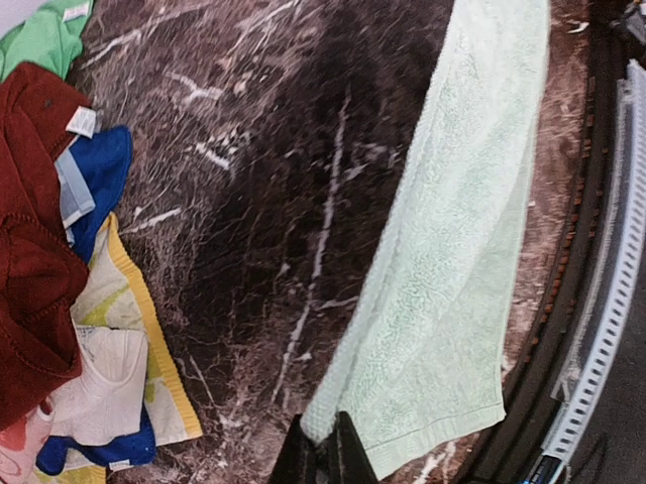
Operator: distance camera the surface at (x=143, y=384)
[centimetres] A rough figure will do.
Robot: roughly 24 centimetres
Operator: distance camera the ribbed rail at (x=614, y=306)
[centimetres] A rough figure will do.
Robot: roughly 26 centimetres
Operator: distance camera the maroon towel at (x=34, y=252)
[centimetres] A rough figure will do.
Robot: roughly 21 centimetres
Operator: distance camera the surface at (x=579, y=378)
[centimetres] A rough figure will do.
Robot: roughly 25 centimetres
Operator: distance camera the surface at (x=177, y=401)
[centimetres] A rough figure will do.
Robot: roughly 25 centimetres
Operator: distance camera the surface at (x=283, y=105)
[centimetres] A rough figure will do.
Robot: roughly 29 centimetres
